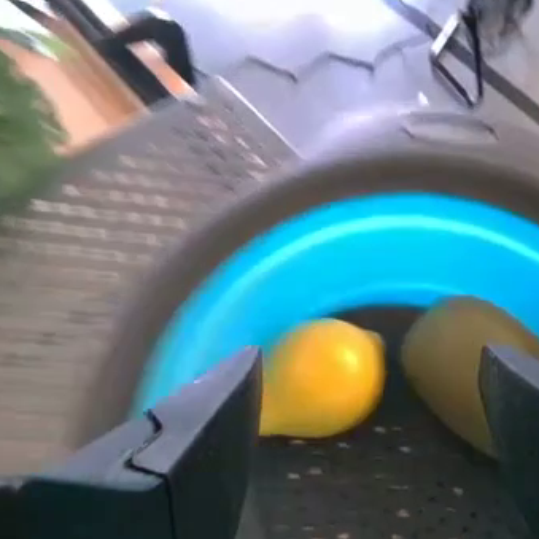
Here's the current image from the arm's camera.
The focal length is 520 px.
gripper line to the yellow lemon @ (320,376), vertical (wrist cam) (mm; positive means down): +44
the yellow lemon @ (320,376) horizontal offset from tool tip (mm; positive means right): -15
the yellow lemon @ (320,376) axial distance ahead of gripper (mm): 67
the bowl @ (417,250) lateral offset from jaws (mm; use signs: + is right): +23
